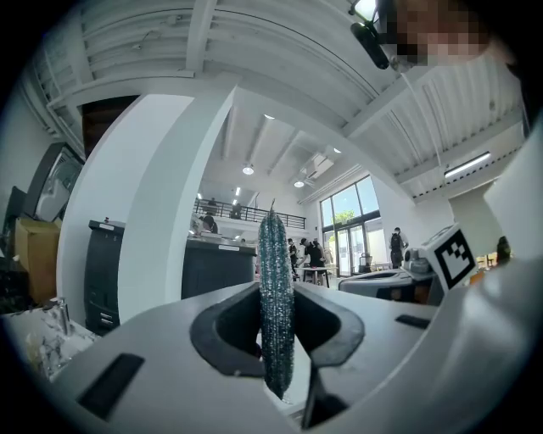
### Could you check which is nearer to the camera, pixel (250,259) or pixel (174,291)?
Pixel (174,291).

### depth from camera for pixel (389,236)
Report lengths in m. A rough figure will do.
About 3.3 metres.

### Camera-to-pixel (257,195) range? Report lengths in m. A rough figure will do.
About 6.4 metres.

### Any idea how far pixel (389,236) is from pixel (315,126)? Report lengths in m. A rough figure will do.
About 4.3 metres.

### Pixel (315,126) or pixel (254,290), which one's closer?
Pixel (254,290).

### How far from pixel (174,291) is pixel (257,195)? Report lengths in m. A rough figure will do.
About 6.1 metres.

### Depth estimate for pixel (251,142), please. Report lengths in m. A rough figure will do.
About 4.8 metres.

